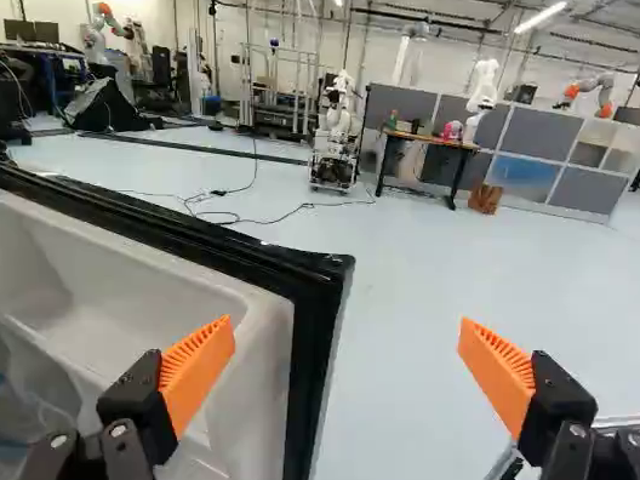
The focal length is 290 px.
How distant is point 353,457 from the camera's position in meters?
0.854

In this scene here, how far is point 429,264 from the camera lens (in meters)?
2.037

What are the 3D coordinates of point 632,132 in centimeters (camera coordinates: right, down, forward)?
(369.0, -128.4, 308.6)

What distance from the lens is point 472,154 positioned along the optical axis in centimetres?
342.6

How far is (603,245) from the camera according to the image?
109.33 inches

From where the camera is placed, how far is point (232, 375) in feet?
0.732

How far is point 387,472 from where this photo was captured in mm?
817

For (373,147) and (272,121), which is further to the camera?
(272,121)

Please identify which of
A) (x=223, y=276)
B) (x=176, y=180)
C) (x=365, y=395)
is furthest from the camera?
(x=176, y=180)

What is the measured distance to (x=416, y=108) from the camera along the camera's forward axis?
3403 mm

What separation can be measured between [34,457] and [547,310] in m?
2.197

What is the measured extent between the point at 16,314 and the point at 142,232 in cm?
27.0

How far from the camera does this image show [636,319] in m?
1.632

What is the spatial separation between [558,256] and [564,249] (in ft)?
0.922

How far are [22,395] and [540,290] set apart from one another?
243.0 cm

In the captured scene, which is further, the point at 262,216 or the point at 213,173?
the point at 213,173

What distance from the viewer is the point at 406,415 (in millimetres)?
988

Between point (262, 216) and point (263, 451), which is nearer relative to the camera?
point (263, 451)

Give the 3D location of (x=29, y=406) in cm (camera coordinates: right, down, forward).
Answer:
(-40.3, 23.2, 41.5)

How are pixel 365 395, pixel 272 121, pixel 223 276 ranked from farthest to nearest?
1. pixel 272 121
2. pixel 365 395
3. pixel 223 276

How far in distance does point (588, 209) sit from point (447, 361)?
382.5 centimetres

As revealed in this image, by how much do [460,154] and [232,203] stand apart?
2749mm

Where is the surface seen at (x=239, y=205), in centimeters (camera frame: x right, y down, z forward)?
(-71.9, -30.2, 272.9)
